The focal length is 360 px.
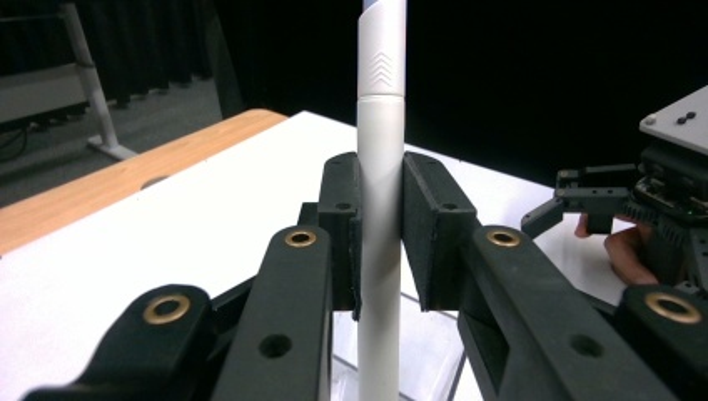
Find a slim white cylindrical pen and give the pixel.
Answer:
(379, 201)

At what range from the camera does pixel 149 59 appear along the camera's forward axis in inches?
92.73

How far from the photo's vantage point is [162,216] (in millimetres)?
340

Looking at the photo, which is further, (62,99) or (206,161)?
(62,99)

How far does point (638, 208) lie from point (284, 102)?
109.2 centimetres

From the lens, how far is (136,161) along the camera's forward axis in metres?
0.45

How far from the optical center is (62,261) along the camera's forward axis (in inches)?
11.16

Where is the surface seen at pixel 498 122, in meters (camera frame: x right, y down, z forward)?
(0.279, -0.151, 0.701)

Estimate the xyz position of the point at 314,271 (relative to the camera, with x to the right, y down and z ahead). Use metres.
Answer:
(-0.007, 0.013, 0.064)

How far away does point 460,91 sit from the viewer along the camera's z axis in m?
0.72

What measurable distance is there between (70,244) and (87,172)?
1.64 metres

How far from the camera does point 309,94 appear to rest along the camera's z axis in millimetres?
1087

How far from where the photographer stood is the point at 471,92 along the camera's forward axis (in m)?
0.71

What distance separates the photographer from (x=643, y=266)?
0.29 meters

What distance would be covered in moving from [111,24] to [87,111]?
1.725 feet

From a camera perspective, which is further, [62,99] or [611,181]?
[62,99]

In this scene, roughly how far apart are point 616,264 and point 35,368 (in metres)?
0.43

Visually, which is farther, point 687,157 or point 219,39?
point 219,39
